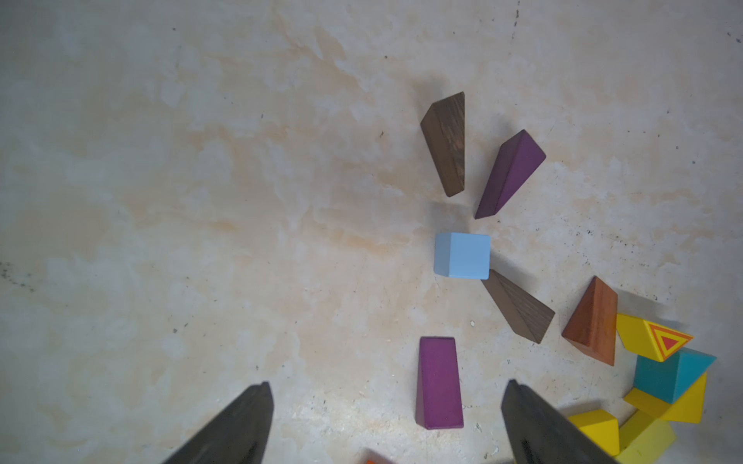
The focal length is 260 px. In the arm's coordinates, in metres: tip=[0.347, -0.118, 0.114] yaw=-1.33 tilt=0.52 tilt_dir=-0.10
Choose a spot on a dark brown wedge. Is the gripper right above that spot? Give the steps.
Dark brown wedge: at (519, 307)
Going straight down, the gripper lands at: (355, 320)
Error right in the picture ≈ 0.114 m
Error up in the picture ≈ 0.010 m
Picture right, in the arm's axes = (cos(yaw), sin(yaw)) = (cos(-1.33), sin(-1.33)) = (0.238, -0.971)
Picture up, in the arm's axes = (-sin(yaw), cos(yaw)) = (0.971, 0.238)
Move = error right × picture right + error up × picture up = 0.114 × (0.238, -0.971) + 0.010 × (0.971, 0.238) = (0.037, -0.108) m
Goal = tip + move = (0.347, -0.118) + (0.037, -0.108) = (0.384, -0.226) m
Length of the move = √(0.037² + (-0.108)²) = 0.114 m
Lined up (within 0.02 m)? 0.114 ≥ 0.02, so no
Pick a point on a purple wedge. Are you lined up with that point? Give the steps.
Purple wedge: at (511, 174)
Going straight down, the gripper lands at: (355, 320)
Error right in the picture ≈ 0.108 m
Error up in the picture ≈ 0.099 m
Picture right, in the arm's axes = (cos(yaw), sin(yaw)) = (cos(-1.33), sin(-1.33)) = (0.238, -0.971)
Picture up, in the arm's axes = (-sin(yaw), cos(yaw)) = (0.971, 0.238)
Move = error right × picture right + error up × picture up = 0.108 × (0.238, -0.971) + 0.099 × (0.971, 0.238) = (0.122, -0.081) m
Goal = tip + move = (0.347, -0.118) + (0.122, -0.081) = (0.469, -0.199) m
Length of the move = √(0.122² + (-0.081)²) = 0.146 m
Lined up (within 0.02 m)? 0.146 ≥ 0.02, so no
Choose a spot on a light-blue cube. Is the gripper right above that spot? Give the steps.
Light-blue cube: at (463, 256)
Going straight down, the gripper lands at: (355, 320)
Error right in the picture ≈ 0.072 m
Error up in the picture ≈ 0.044 m
Picture right, in the arm's axes = (cos(yaw), sin(yaw)) = (cos(-1.33), sin(-1.33)) = (0.238, -0.971)
Picture up, in the arm's axes = (-sin(yaw), cos(yaw)) = (0.971, 0.238)
Move = error right × picture right + error up × picture up = 0.072 × (0.238, -0.971) + 0.044 × (0.971, 0.238) = (0.060, -0.059) m
Goal = tip + move = (0.347, -0.118) + (0.060, -0.059) = (0.407, -0.177) m
Length of the move = √(0.060² + (-0.059)²) = 0.084 m
Lined up (within 0.02 m)? 0.084 ≥ 0.02, so no
